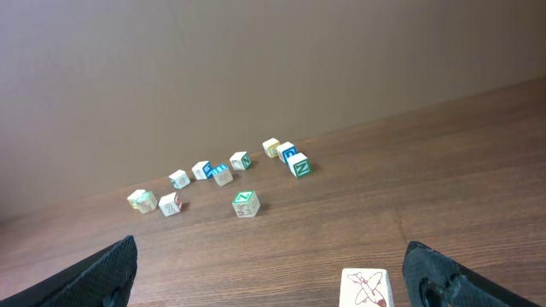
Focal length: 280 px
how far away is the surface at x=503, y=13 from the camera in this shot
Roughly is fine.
Roughly 496 mm

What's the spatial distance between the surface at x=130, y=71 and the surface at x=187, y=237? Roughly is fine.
Roughly 388 mm

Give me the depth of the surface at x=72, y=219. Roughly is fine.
Roughly 670 mm

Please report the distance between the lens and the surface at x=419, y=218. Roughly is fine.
Roughly 329 mm

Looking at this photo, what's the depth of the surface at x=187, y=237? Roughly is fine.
Roughly 450 mm

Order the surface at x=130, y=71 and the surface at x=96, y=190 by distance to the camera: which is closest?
The surface at x=130, y=71

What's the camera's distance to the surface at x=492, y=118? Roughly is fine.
Roughly 461 mm

